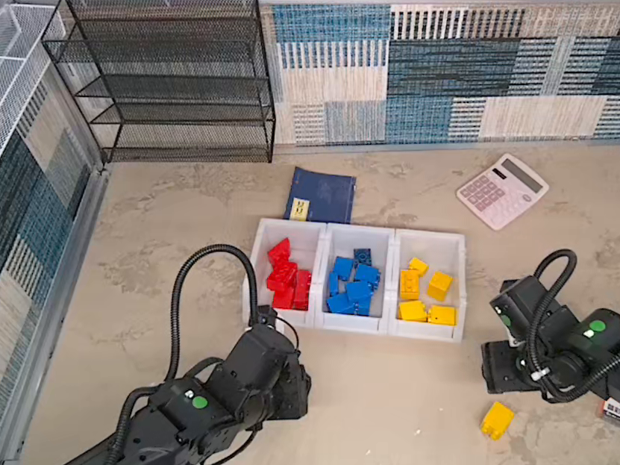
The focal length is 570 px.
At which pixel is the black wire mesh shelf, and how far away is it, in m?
(154, 76), 1.118 m
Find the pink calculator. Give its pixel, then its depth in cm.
(497, 195), 111.8 cm
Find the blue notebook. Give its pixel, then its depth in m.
(312, 195), 1.135 m
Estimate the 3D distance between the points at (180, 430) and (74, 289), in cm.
58.7
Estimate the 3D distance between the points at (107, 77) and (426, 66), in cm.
61.9
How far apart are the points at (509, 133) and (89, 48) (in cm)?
86.6
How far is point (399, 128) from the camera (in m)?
1.231
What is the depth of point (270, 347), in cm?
63.0
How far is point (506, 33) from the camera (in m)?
1.063
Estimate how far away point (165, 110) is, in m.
1.183
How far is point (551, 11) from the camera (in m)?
1.027
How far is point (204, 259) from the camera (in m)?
0.682
